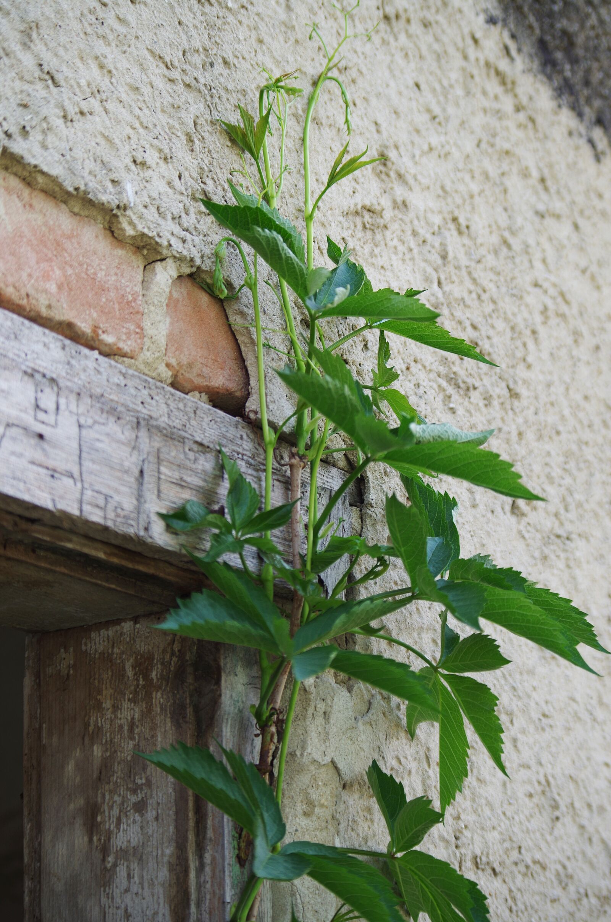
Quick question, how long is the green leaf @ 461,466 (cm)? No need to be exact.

Estimated 9 cm.

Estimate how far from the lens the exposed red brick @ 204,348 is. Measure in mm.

Its depth is about 777 mm.

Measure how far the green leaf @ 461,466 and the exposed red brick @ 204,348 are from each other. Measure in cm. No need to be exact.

Around 22 cm, point to point.

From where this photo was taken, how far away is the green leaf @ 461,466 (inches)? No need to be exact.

Close to 25 in.

